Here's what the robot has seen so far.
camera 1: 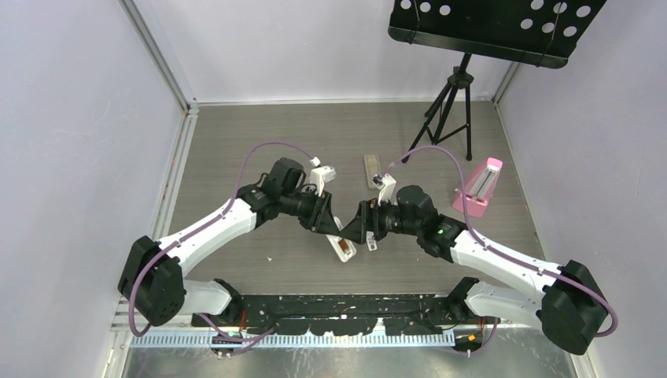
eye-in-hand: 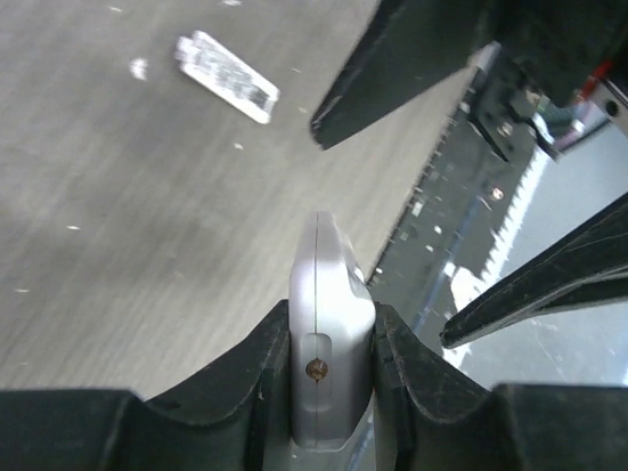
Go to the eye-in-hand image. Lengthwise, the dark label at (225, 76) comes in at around 6.1 cm.
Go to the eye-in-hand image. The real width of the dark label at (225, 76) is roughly 2.5 cm.
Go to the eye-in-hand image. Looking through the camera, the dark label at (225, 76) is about 26.5 cm away.
